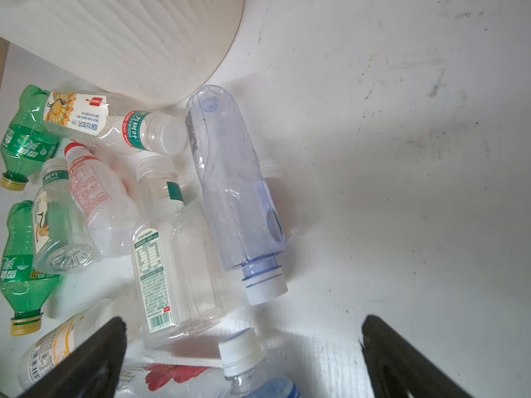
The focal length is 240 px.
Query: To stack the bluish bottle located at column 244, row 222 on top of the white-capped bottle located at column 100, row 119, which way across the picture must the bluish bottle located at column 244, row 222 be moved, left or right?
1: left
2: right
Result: 1
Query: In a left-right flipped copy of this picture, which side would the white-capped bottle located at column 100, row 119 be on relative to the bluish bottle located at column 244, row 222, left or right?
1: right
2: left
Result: 1
